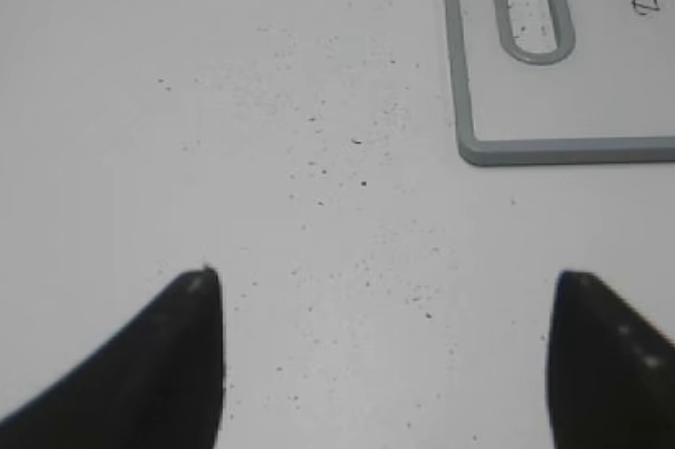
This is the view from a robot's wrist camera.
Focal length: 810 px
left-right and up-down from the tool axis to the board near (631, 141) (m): right by 0.12 and down by 0.08
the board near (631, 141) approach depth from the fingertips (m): 0.27
